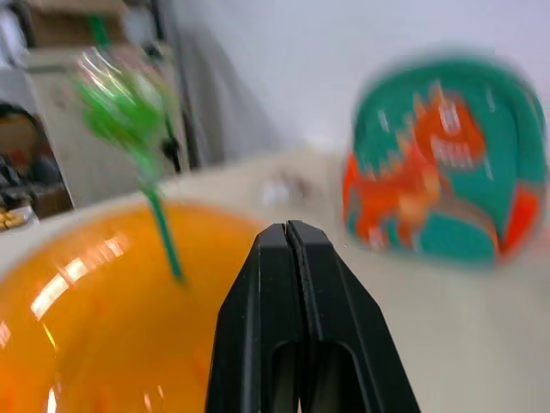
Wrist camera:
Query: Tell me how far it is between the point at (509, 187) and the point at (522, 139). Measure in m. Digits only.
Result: 0.056
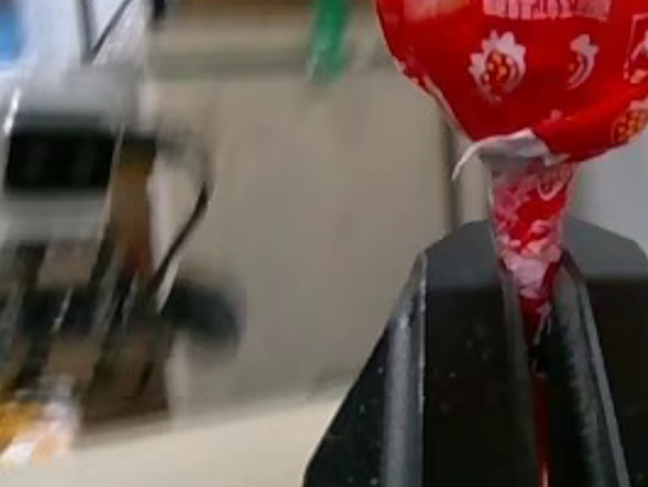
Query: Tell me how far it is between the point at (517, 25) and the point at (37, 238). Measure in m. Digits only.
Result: 0.315
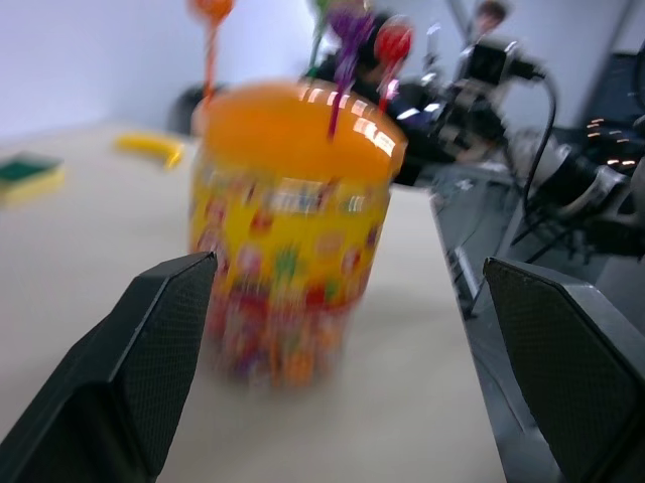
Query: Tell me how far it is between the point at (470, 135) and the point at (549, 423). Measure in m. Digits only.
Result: 0.381
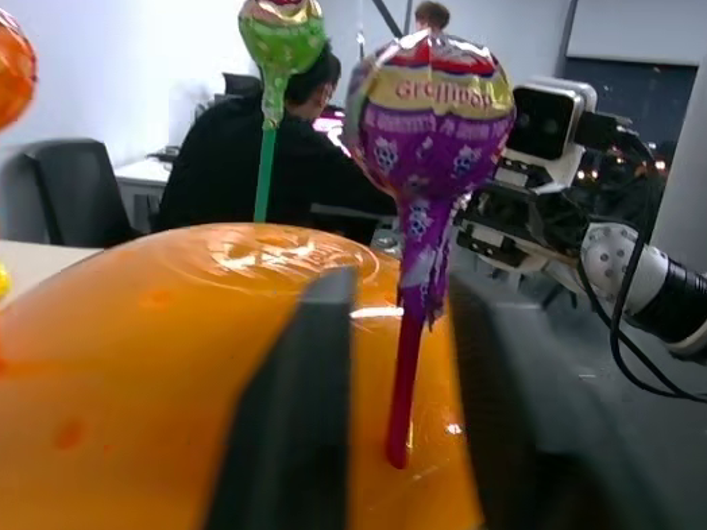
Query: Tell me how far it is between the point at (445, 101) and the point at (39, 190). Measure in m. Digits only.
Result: 1.138
